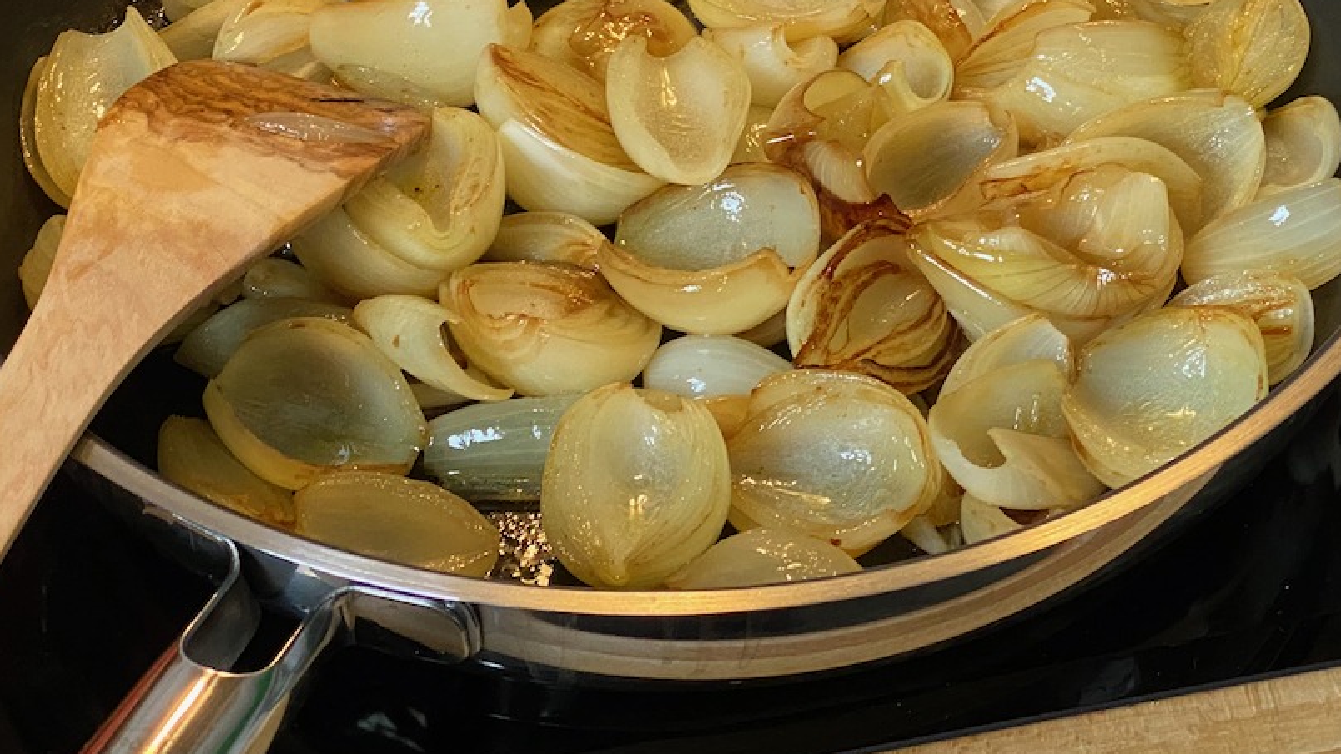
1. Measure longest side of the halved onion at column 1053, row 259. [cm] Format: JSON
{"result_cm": 5.3}
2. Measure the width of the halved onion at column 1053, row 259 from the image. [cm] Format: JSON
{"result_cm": 2.9}
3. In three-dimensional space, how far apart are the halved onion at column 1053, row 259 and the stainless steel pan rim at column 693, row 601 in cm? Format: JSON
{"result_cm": 12.5}
